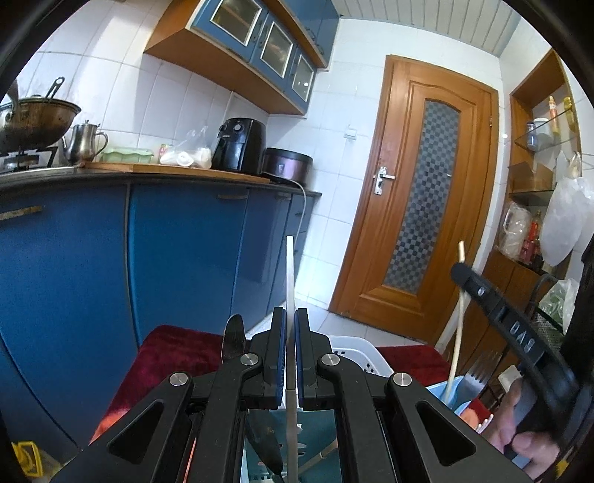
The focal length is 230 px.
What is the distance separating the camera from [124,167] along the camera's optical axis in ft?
1.15

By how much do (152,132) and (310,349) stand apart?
1.11 meters

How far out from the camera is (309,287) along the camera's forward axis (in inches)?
65.38

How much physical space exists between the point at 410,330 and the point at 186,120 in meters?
1.88

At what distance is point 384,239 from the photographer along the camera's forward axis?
1356mm

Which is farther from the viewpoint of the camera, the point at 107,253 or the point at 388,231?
the point at 388,231

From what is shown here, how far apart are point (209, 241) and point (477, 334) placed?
138.2 centimetres

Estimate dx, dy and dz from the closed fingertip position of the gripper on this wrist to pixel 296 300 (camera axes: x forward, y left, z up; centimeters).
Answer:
(154.7, -3.2, -30.3)

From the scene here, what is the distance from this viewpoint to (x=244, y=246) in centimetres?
90.0

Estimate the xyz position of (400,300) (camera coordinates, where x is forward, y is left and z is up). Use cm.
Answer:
(139.4, -72.6, -31.0)

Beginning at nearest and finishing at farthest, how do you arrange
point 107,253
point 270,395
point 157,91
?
point 270,395, point 107,253, point 157,91

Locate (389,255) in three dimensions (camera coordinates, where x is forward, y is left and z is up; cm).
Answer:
(136.3, -61.7, -0.5)

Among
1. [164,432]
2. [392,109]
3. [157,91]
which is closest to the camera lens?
[164,432]

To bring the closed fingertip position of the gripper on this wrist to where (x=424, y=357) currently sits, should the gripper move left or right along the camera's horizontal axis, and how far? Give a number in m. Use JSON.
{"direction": "right", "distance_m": 0.272}

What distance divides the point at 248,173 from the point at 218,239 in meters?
0.44

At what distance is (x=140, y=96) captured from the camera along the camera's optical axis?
636 millimetres

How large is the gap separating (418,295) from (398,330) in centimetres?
28.9

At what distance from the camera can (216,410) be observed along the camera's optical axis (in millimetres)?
54

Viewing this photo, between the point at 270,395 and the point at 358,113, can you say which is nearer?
the point at 270,395

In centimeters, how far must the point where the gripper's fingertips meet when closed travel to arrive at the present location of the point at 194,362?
23.6

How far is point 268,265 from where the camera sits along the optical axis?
45.89 inches

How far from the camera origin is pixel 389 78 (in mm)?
1091

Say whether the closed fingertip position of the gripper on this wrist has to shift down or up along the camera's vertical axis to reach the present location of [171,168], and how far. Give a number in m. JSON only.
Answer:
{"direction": "up", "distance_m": 0.231}

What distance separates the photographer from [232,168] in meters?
0.96

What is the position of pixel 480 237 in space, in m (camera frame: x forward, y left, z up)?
(1.106, -1.216, 0.105)

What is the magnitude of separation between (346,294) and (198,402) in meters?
1.53
